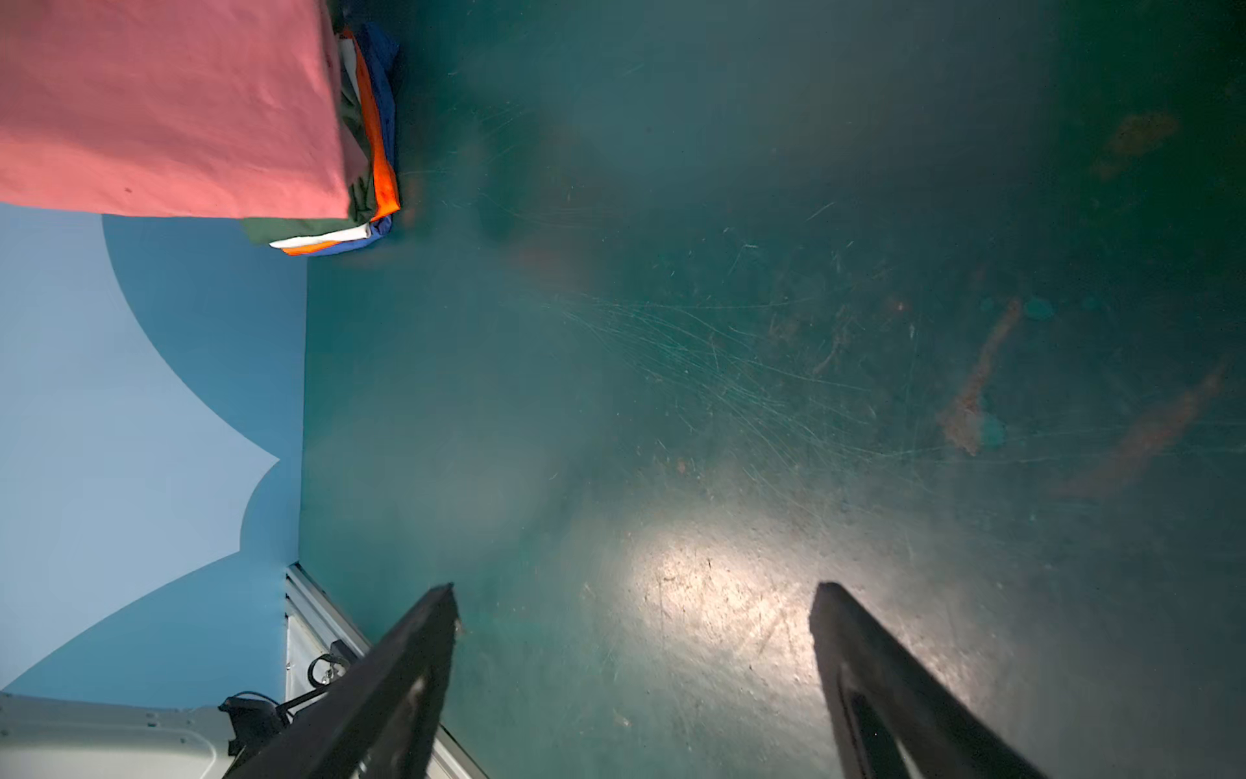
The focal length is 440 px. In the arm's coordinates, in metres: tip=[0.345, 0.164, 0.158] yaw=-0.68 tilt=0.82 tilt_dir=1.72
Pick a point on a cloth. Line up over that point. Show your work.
Cloth: pixel (171, 111)
Where the gripper would land: (807, 492)
Error right in the image ≈ -0.292 m
Error up in the image ≈ 0.195 m
Image right, in the arm's axes = (cos(yaw), sin(yaw)) = (cos(-0.68), sin(-0.68)) = (0.778, -0.629)
Image up, in the arm's axes = (-sin(yaw), cos(yaw)) = (0.629, 0.778)
Move = error right · image right + error up · image up = -0.292 · (0.778, -0.629) + 0.195 · (0.629, 0.778) = (-0.105, 0.335) m
Target = tip + move = (0.345, 0.164) + (-0.105, 0.335) = (0.240, 0.499) m
Length of the move = √((-0.105)² + 0.335²) = 0.351 m
Lined up before moving (within 0.02 m)? 0.351 ≥ 0.02, so no
